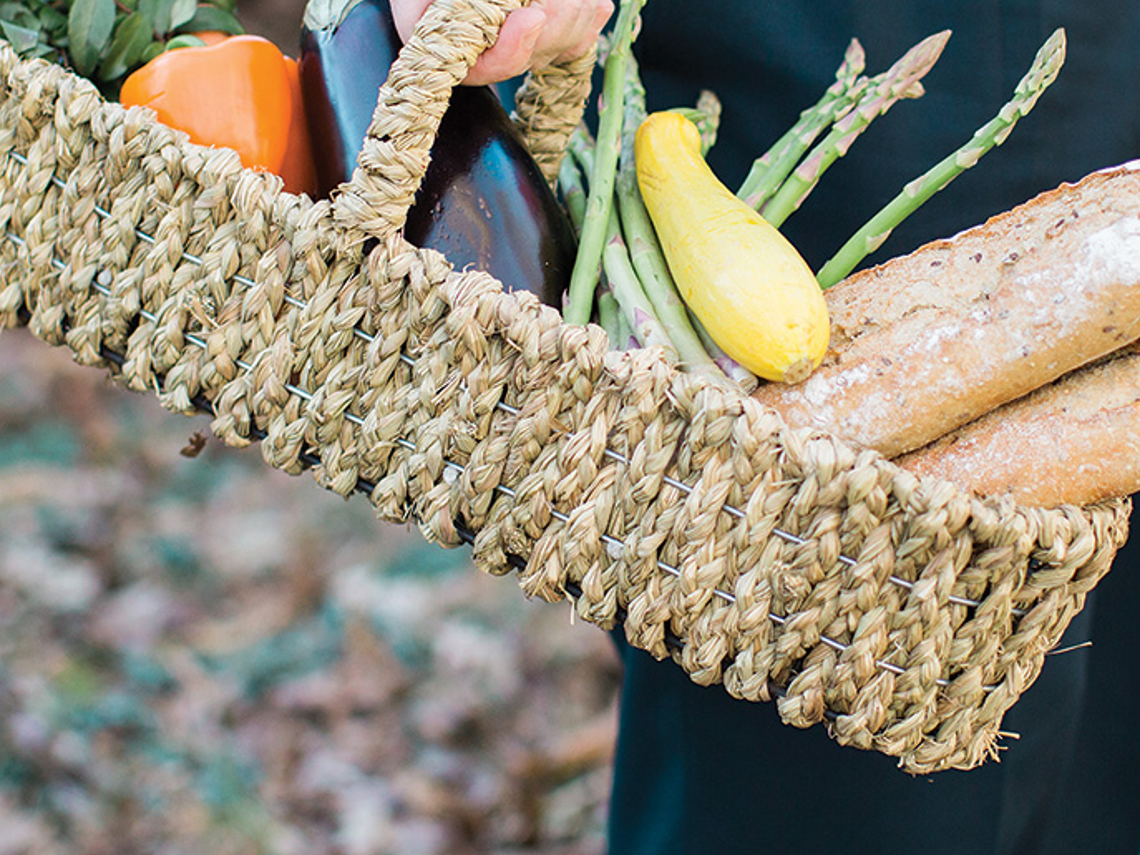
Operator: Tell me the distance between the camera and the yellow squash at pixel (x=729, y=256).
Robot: about 100.4 cm
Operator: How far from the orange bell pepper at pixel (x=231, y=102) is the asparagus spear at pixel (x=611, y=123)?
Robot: about 18.4 cm
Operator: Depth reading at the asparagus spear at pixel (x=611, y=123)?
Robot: about 110.1 cm
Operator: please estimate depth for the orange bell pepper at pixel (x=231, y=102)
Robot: about 107.4 cm
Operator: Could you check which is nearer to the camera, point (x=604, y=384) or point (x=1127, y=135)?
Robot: point (x=604, y=384)
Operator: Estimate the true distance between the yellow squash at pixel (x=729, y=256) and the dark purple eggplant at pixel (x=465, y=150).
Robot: about 14.1 cm
